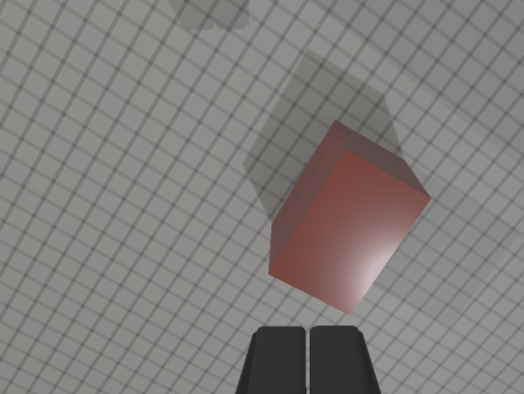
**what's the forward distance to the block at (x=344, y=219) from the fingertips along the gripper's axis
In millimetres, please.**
73

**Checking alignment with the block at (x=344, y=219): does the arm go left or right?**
right

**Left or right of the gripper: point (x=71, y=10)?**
left

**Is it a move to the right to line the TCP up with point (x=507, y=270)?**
yep

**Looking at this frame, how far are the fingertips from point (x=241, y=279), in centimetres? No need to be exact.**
13

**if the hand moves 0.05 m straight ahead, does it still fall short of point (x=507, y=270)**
yep

